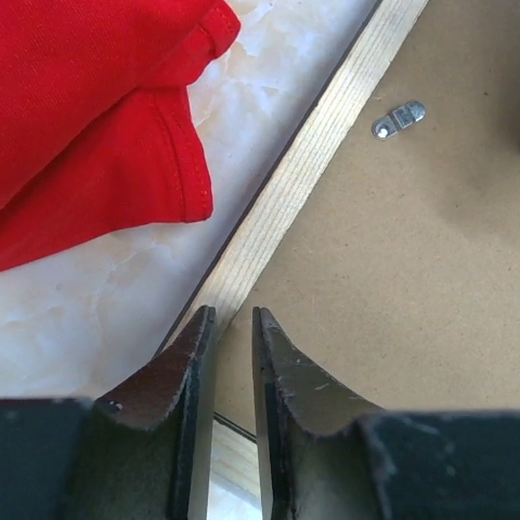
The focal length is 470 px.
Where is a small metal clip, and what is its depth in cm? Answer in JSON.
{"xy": [406, 114], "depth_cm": 18.0}
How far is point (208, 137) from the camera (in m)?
0.178
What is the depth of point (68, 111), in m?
0.118
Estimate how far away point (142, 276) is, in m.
0.171
